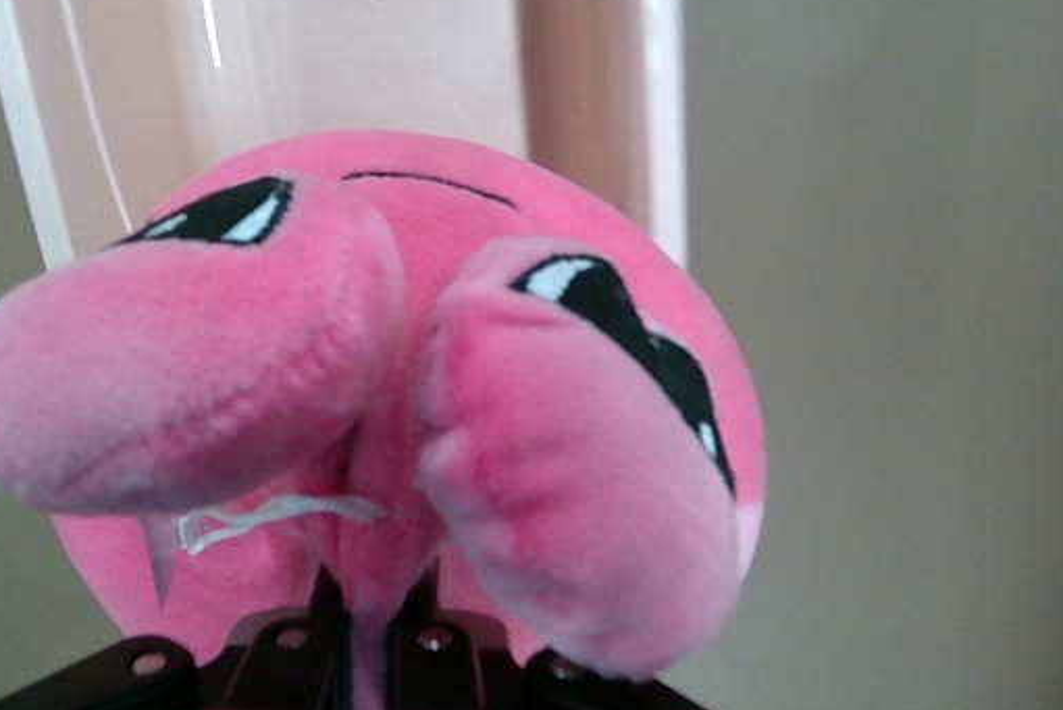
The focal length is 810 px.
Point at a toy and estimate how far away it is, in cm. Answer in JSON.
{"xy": [375, 357], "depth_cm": 10.6}
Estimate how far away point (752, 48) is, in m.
0.41
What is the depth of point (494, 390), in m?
0.10
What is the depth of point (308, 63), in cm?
40.9
